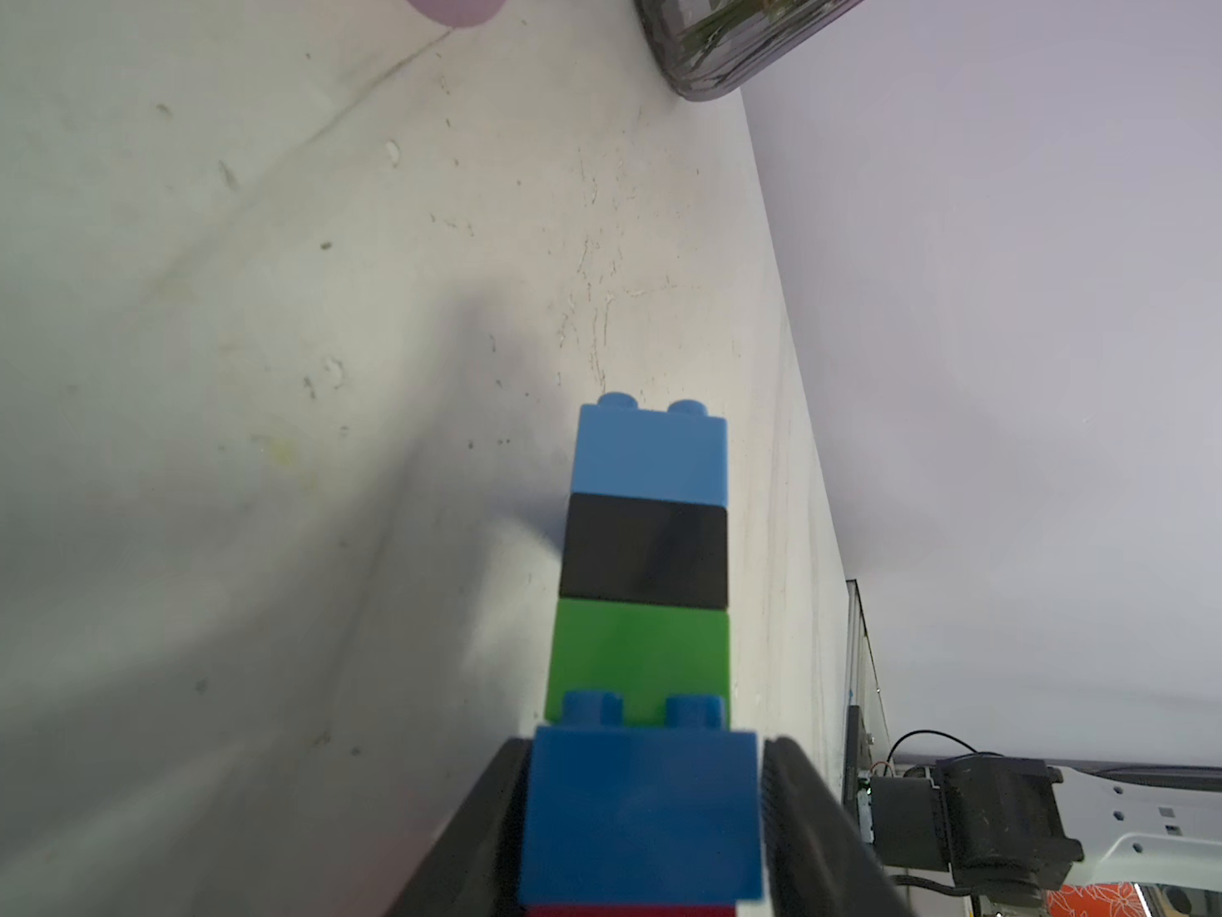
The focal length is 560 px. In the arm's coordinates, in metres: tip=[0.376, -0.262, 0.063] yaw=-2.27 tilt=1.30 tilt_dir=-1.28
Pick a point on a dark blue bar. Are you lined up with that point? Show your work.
Dark blue bar: pixel (641, 814)
Spot straight below the gripper: (461, 765)
Error right in the image: about -0.018 m (measured parallel to the ground, though from here the point appears right of the landing spot)
Error up in the image: about -0.005 m
Image right, in the arm's axes = (cos(yaw), sin(yaw)) = (cos(-2.27), sin(-2.27)) = (-0.644, -0.765)
Image up, in the arm's axes = (-sin(yaw), cos(yaw)) = (0.765, -0.644)
Move = error right * image right + error up * image up = -0.018 * (-0.644, -0.765) + (-0.005) * (0.765, -0.644) = (0.008, 0.017) m
Target = tip + move = (0.376, -0.262) + (0.008, 0.017) = (0.384, -0.245) m
Distance to move = sqrt(0.008^2 + 0.017^2) = 0.019 m
Lined up (within 0.02 m)? 0.019 < 0.02, so yes
